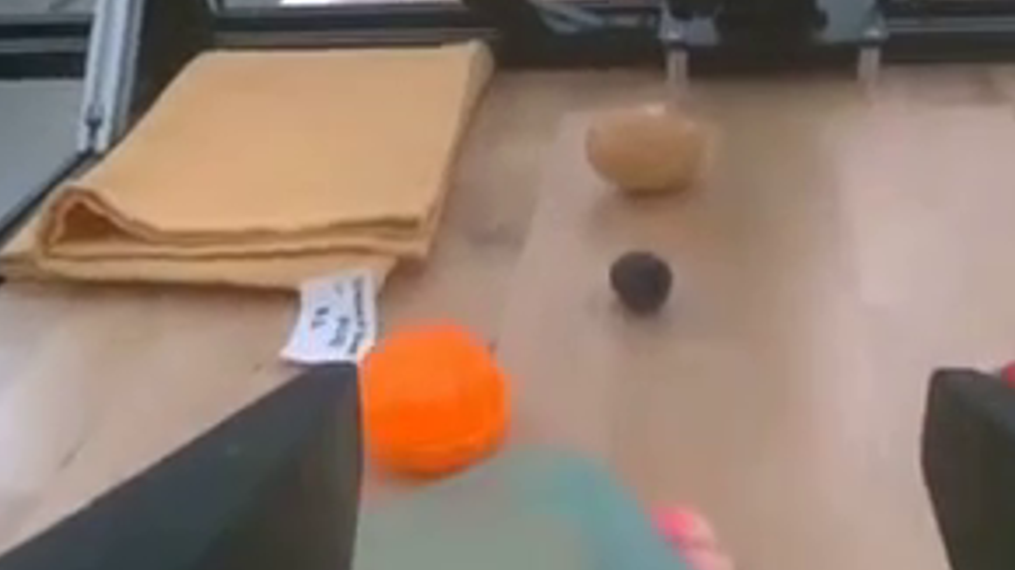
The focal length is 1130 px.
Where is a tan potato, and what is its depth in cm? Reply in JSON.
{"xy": [642, 141], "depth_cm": 51.5}
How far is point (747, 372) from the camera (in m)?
0.410
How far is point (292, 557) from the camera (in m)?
0.083
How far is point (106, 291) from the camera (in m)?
0.485
